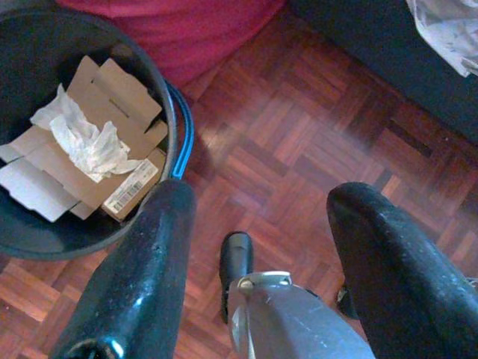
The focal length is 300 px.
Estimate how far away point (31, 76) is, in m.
0.419
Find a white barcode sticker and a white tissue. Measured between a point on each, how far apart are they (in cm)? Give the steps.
White barcode sticker: at (146, 170), depth ~ 46.1 cm
White tissue: at (98, 153), depth ~ 47.0 cm
Gap across the image ~ 8.2 cm
Depth gap = 47.0 - 46.1 = 0.9 cm
Straight-line distance = sqrt(gap across the image**2 + depth gap**2) = sqrt(8.2**2 + 0.9**2) = 8.2 cm
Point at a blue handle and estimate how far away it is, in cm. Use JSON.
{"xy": [184, 153], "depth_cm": 37.0}
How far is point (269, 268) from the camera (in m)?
0.636
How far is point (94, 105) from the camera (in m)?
0.455
